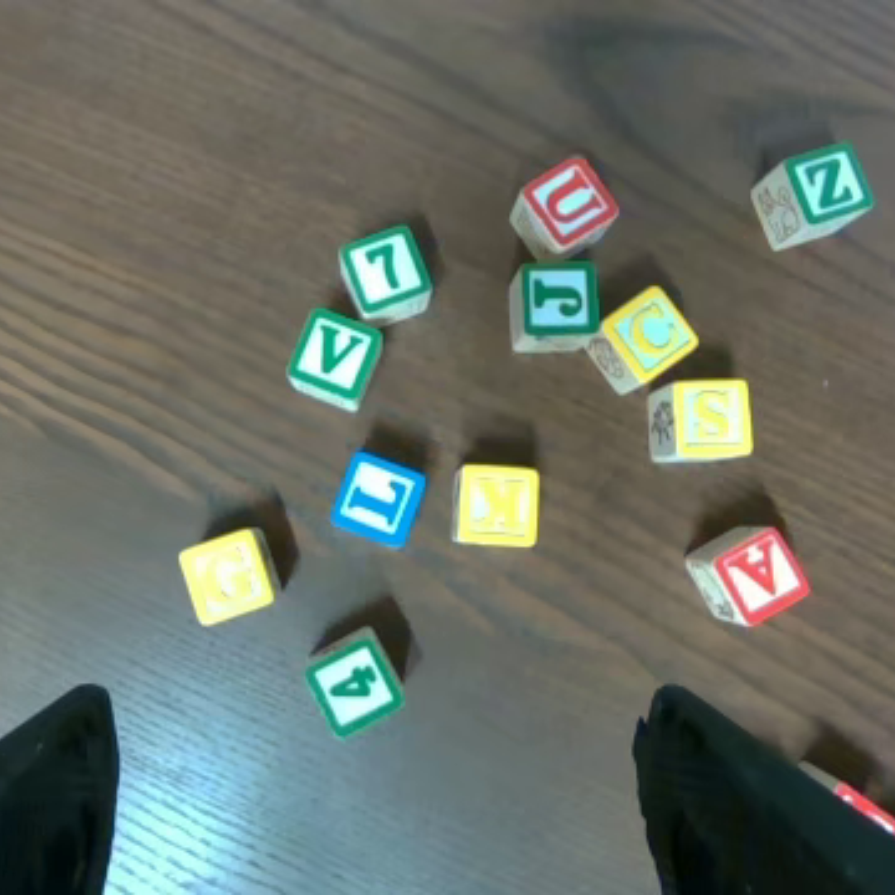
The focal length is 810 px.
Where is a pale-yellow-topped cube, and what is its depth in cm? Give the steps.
Position in the image: (229, 573)
Opposite edges: (190, 589), (273, 561)
Apparent size = √((273 − 190)² + (589 − 561)²) = 88 px
Physical size ≈ 3.3 cm
Depth = focal length × physical size / apparent size = 810 × 3.3 / 88 = 30.4 cm
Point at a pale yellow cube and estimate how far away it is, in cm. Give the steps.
Position in the image: (699, 411)
Opposite edges: (650, 421), (749, 421)
Apparent size = 749 − 650 = 99 px
Physical size ≈ 3.7 cm
Depth = focal length × physical size / apparent size = 810 × 3.7 / 99 = 30.3 cm
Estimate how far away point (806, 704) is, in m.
0.334
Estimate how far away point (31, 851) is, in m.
0.075
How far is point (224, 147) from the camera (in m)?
0.358
